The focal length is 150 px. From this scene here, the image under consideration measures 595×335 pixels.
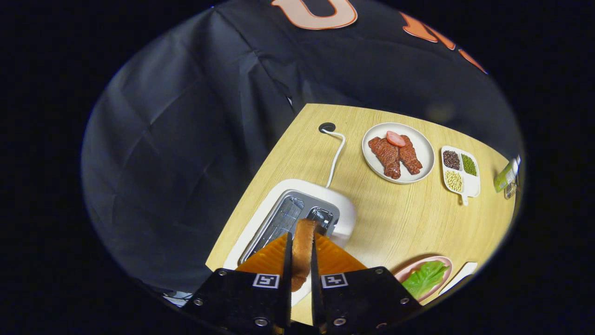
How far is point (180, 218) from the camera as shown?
53.3 centimetres

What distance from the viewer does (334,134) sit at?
1.416 feet

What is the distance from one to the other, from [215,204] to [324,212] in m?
0.730

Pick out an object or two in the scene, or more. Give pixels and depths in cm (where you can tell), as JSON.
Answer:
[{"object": "green leaf", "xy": [426, 277]}, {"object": "pink plate", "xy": [437, 259]}, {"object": "wooden table", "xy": [399, 214], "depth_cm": 28.0}, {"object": "white toaster", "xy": [341, 209], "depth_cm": 16.9}, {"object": "black grommet", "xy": [327, 127], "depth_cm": 48.8}, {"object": "white plate", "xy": [422, 144], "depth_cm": 32.1}]

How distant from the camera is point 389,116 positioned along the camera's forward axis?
432mm

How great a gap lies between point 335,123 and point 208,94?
563mm

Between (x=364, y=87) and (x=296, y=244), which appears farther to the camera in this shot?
(x=364, y=87)

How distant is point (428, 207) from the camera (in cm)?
25.7

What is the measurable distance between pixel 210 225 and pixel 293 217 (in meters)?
0.748

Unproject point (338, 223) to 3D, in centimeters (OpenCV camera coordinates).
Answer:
(4.1, 6.5, 16.2)

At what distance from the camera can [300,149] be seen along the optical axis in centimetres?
47.5

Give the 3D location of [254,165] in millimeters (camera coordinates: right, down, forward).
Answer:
(-286, -55, 898)

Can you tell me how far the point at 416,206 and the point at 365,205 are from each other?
0.130m

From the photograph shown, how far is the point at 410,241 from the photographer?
23.6cm

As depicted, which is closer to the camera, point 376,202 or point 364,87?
point 376,202

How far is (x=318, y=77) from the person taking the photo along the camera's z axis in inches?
23.15

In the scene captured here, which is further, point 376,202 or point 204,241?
point 204,241

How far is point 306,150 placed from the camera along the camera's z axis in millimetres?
467
